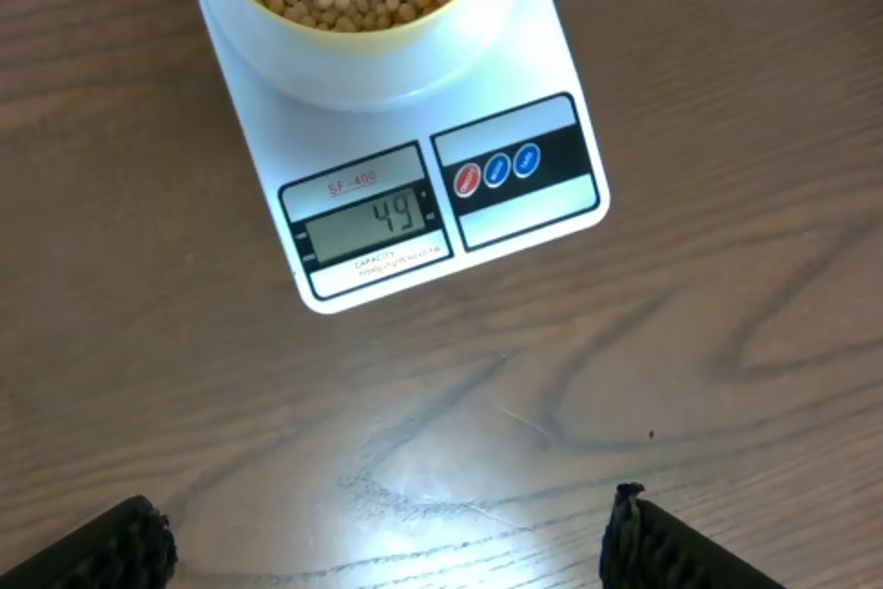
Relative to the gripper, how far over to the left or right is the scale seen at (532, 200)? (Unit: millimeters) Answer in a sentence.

The left-right offset of the scale seen at (532, 200) with respect to the end effector is 66 millimeters right.

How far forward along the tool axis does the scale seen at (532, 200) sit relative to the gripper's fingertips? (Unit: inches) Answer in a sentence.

The forward distance from the fingertips along the gripper's pointing direction to the scale seen at (532, 200) is 7.9 inches.

